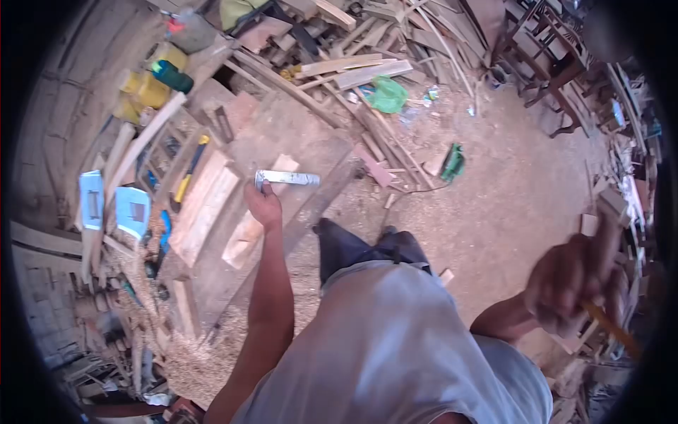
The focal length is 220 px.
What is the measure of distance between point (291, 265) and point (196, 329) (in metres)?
0.802

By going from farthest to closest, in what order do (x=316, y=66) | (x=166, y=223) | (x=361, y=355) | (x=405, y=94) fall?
(x=405, y=94) > (x=316, y=66) > (x=166, y=223) > (x=361, y=355)

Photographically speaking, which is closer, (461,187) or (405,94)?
(405,94)

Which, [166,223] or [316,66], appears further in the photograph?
[316,66]

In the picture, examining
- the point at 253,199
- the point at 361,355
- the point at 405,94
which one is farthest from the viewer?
the point at 405,94

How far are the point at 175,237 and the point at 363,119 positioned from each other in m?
1.104

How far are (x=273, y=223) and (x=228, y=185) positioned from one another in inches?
10.21

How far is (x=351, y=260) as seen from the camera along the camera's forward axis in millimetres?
680

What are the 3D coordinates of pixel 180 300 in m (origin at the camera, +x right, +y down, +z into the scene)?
(-0.694, 0.376, 0.680)

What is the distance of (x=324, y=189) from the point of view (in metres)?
1.026

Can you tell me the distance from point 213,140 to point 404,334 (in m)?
0.842

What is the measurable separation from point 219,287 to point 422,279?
73.9 centimetres

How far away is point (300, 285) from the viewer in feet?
4.863

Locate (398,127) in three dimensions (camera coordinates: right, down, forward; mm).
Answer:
(342, -521, 1202)

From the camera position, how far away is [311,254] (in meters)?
1.496

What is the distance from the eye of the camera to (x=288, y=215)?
0.725 meters

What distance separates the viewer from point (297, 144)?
67.8 centimetres

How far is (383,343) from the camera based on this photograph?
227 mm

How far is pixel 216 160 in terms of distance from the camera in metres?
0.620

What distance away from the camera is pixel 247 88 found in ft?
2.868

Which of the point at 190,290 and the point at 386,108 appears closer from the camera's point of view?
the point at 190,290

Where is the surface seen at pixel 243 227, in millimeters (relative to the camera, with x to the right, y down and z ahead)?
(-315, 44, 638)

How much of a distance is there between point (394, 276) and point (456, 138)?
4.445 feet
